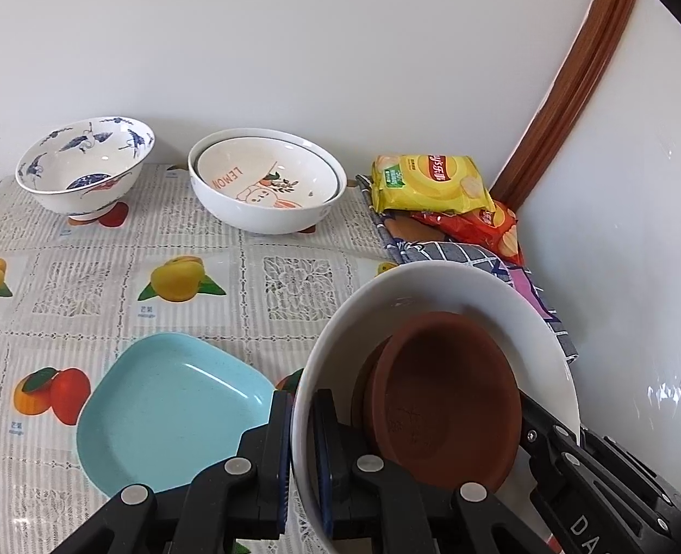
Is the blue-patterned bowl at (x=86, y=165) less than 200 mm out from the lens? Return a boolean.

False

Camera distance of the blue plate at (x=170, y=410)? I need it in millimetres.

Approx. 222 mm

At what distance from the camera does the large white bowl at (x=513, y=307) appear? I need it in millimetres.

Approx. 131 mm

Distance from camera to the nested lemon bowls at (x=266, y=182) minus distance to the surface at (x=111, y=211): what is it? I need it in millimetres.

Approx. 106 mm

the depth at the worktop at (x=89, y=285)? I need it in millimetres.

Approx. 270 mm

Say the depth of the surface at (x=49, y=204). I need it in millimetres.

Approx. 252 mm

Of the surface at (x=532, y=85) and the surface at (x=69, y=509), which has the smaller depth?

The surface at (x=69, y=509)

